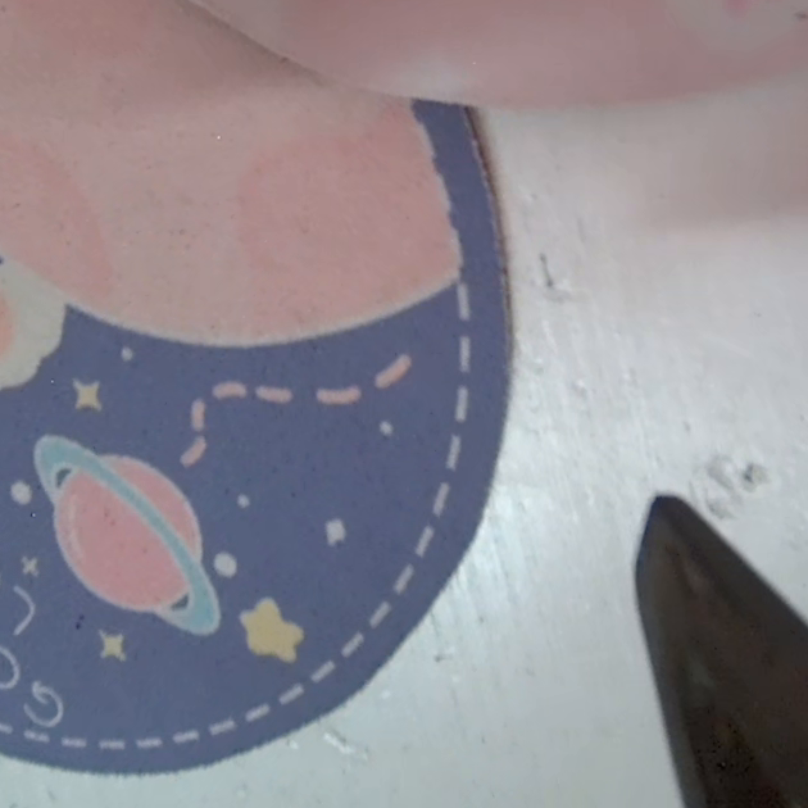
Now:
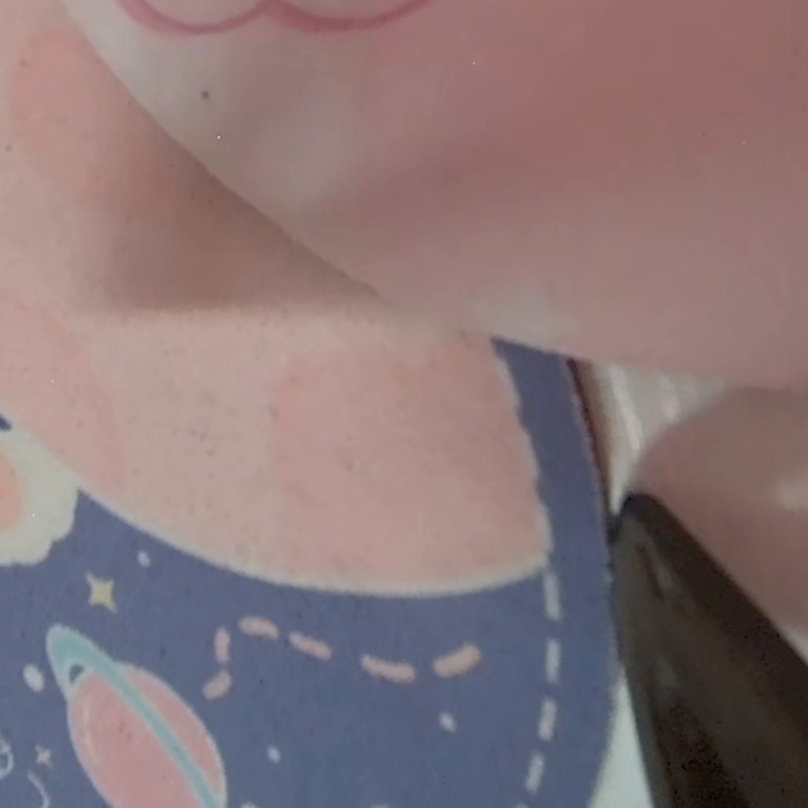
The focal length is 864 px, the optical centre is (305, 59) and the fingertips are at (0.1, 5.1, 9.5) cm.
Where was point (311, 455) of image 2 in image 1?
[273, 229]
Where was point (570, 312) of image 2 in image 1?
[467, 71]
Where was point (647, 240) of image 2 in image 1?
[518, 12]
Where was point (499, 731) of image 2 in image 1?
[426, 424]
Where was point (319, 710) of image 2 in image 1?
[282, 449]
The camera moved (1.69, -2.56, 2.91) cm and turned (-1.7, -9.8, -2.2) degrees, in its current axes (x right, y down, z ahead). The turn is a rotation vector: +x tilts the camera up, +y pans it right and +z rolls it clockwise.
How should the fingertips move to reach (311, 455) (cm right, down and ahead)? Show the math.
Match in image 1: (273, 229)
Lens distortion: small
With the camera's turn undone = (273, 229) rotated by (1.7, 9.8, 2.2) degrees = (415, 205)
Parallax in y = 205 − 455 = -250 px
Pixels from centre = 205 − 59 = 146 px
Depth = (focal length × move down − pixels from centre × move ahead) ÷ parallax = (864 × (-2.56) − 146 × 2.91) ÷ (-250) = (-2211.84 − 424.86) ÷ (-250) = -2636.7 ÷ (-250) = 10.5 cm
Right of the camera ≈ 0.1 cm
Down from the camera ≈ 4.5 cm
Offset = (right, down, depth) − fingertips = (0.1, 4.5, 10.5) − (0.1, 5.1, 9.5) = (0.0, -0.6, 1.0) cm
Would the fingertips close on that exact spot? maybe
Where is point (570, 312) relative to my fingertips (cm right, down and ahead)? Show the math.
Match in image 1: (467, 71)
Lens distortion: small
With the camera's turn undone = (467, 71) rotated by (1.7, 9.8, 2.2) degrees = (626, 55)
Parallax in y = 55 − 312 = -257 px
Pixels from centre = 55 − 59 = -4 px
Depth = (focal length × move down − pixels from centre × move ahead) ÷ parallax = (864 × (-2.56) − (-4) × 2.91) ÷ (-257) = (-2211.84 − (-11.64)) ÷ (-257) = -2200.2 ÷ (-257) = 8.6 cm
Right of the camera ≈ 2.6 cm
Down from the camera ≈ 2.3 cm
Offset = (right, down, depth) − fingertips = (2.6, 2.3, 8.6) − (0.1, 5.1, 9.5) = (2.5, -2.8, -0.9) cm
Would the fingertips close on that exact spot? no
